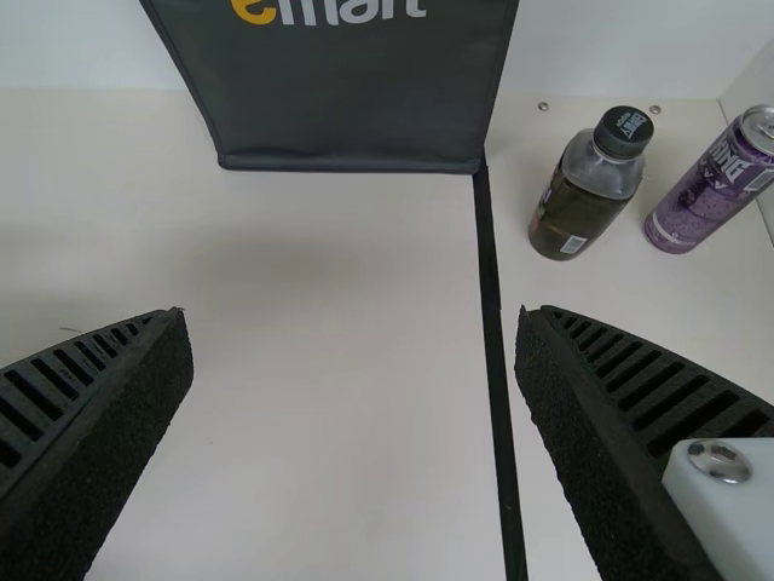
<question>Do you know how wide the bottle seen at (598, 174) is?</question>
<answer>6.4 cm.</answer>
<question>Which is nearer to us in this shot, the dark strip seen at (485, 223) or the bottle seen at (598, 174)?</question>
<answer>The bottle.</answer>
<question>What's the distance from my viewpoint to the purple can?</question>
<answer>38.9 cm.</answer>
